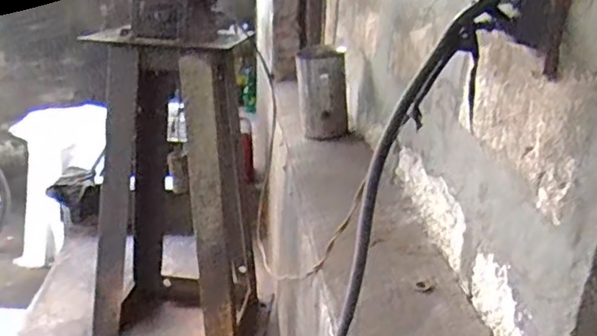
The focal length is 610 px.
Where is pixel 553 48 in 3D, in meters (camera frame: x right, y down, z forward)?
(0.251, -0.118, 0.601)

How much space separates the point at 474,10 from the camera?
0.60 m

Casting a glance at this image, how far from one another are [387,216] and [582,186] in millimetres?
476

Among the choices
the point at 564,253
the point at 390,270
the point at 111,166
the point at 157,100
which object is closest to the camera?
the point at 564,253

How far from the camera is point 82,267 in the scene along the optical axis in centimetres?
177.6

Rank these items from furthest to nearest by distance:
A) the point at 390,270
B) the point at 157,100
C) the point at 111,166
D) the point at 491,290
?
the point at 157,100, the point at 111,166, the point at 390,270, the point at 491,290

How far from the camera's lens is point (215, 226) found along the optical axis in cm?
136.0

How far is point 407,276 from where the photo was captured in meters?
0.85

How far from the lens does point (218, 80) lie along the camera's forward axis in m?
1.33

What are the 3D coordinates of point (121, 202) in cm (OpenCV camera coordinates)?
(-39.3, 7.6, 135.7)

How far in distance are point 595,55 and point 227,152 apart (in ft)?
3.28

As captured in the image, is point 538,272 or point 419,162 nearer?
point 538,272

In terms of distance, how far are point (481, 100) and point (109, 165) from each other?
2.863 feet

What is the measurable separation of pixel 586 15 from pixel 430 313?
1.322 feet

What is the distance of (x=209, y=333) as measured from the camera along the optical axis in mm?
1402

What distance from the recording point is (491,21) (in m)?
0.61

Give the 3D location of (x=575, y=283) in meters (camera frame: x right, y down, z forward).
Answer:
(0.253, 0.105, 0.557)

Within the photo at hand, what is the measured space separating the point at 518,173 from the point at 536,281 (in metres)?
0.12

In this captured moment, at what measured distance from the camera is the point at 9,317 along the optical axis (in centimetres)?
211.0

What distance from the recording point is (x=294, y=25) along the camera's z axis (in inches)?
81.84

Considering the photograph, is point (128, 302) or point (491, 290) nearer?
point (491, 290)

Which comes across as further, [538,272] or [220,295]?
[220,295]

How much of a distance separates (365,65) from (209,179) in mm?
473
